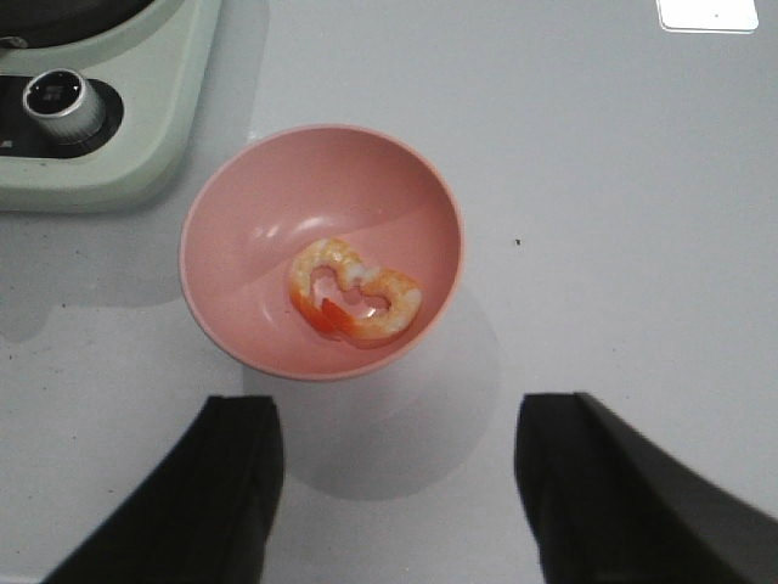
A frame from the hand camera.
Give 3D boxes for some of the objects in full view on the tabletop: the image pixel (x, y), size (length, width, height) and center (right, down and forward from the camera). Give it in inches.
1. pink bowl: [287, 190]; [5.1, 4.7, 2.3]; [-1.2, -0.7, 12.3] in

